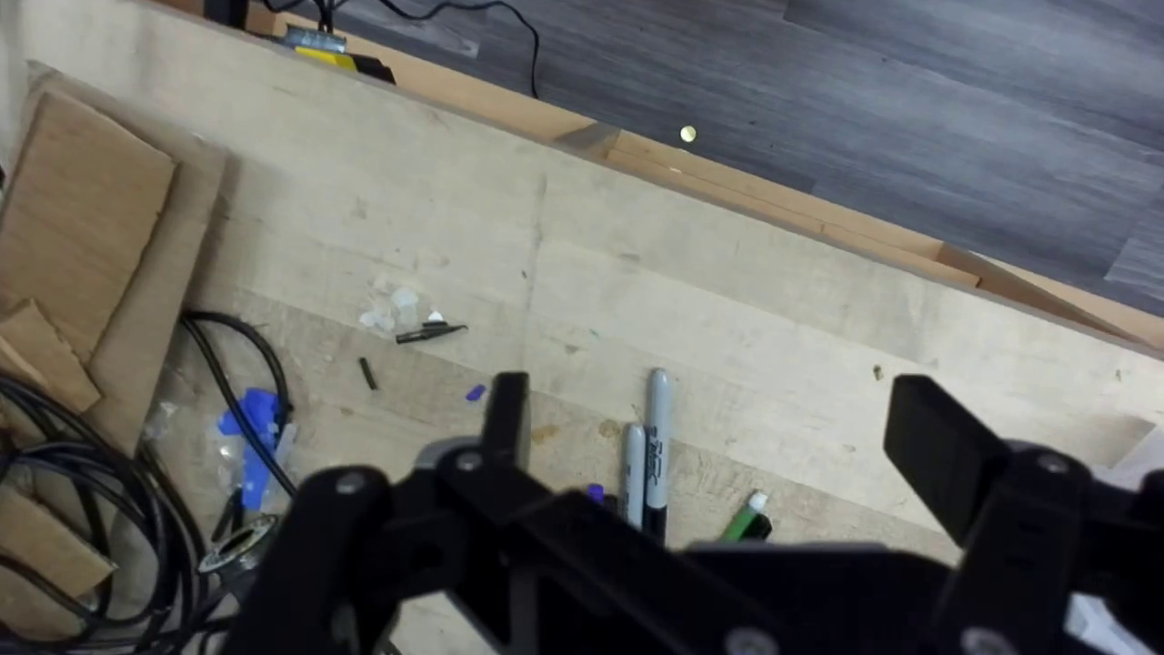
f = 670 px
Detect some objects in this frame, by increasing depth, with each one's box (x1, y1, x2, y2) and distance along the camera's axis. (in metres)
1. brown cardboard piece: [0, 94, 175, 362], 0.354 m
2. gray marker: [643, 368, 672, 544], 0.382 m
3. brown cardboard piece: [0, 299, 100, 413], 0.384 m
4. gray marker: [623, 424, 647, 529], 0.388 m
5. green marker: [719, 491, 768, 542], 0.397 m
6. black cable: [180, 310, 296, 498], 0.398 m
7. blue tape: [217, 388, 278, 510], 0.410 m
8. black cable: [0, 373, 221, 655], 0.413 m
9. brown cardboard piece: [0, 486, 115, 638], 0.423 m
10. black cable: [210, 487, 245, 544], 0.448 m
11. brown cardboard piece: [937, 244, 1146, 343], 0.938 m

